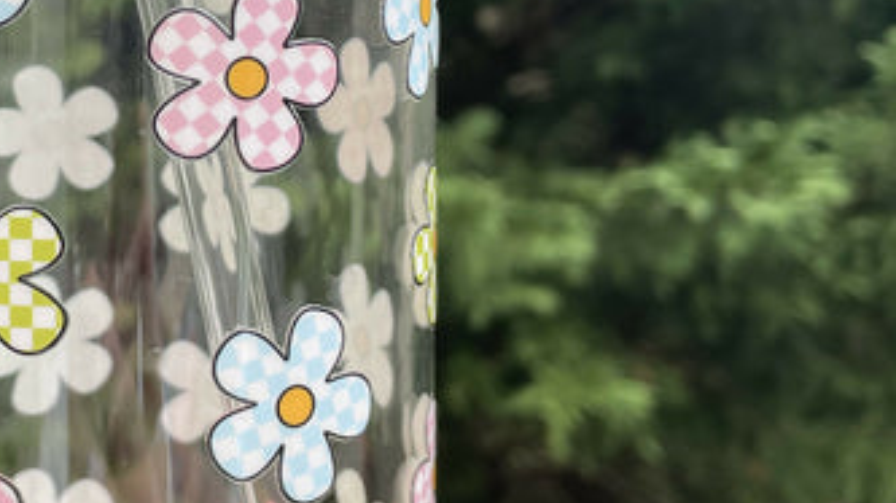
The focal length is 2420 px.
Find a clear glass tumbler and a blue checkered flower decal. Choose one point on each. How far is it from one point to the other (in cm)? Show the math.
Clear glass tumbler: pixel (122, 256), depth ≈ 28.9 cm
Blue checkered flower decal: pixel (289, 404), depth ≈ 26.8 cm
Difference in the image plane ≈ 2.4 cm
Depth difference = 28.9 - 26.8 = 2.1 cm
Distance = sqrt(difference in the image plane^2 + depth difference^2) = sqrt(2.4^2 + 2.1^2) = 3.2 cm
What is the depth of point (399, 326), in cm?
28.8
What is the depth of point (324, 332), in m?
0.273
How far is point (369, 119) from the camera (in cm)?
27.8
